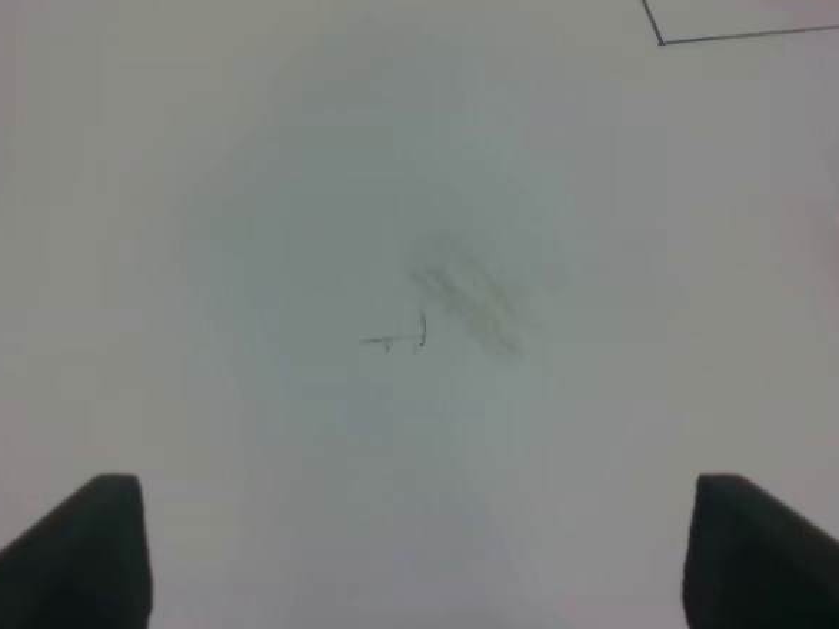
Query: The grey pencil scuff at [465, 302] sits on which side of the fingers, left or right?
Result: Right
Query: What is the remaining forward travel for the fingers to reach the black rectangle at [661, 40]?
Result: Around 16.4 inches
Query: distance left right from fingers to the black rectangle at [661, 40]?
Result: 5.8 inches right
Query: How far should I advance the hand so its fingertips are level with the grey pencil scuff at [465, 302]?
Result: Around 10.7 inches
